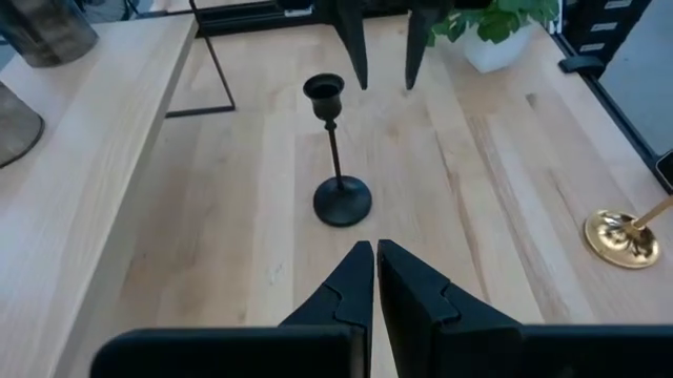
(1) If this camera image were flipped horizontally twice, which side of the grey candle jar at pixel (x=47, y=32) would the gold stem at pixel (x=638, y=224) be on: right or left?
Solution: right
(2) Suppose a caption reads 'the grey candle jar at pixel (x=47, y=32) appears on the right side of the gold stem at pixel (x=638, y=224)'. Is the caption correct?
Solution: no
